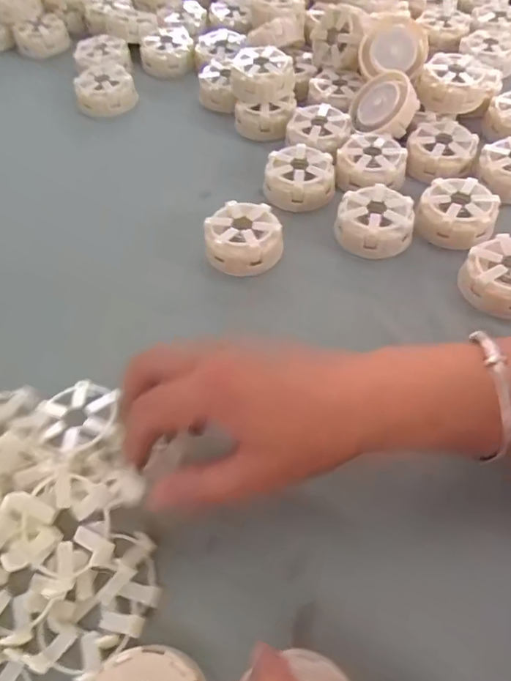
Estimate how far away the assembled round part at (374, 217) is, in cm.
42.7
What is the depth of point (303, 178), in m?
0.45
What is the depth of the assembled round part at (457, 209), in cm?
42.9
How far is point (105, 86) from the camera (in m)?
0.52
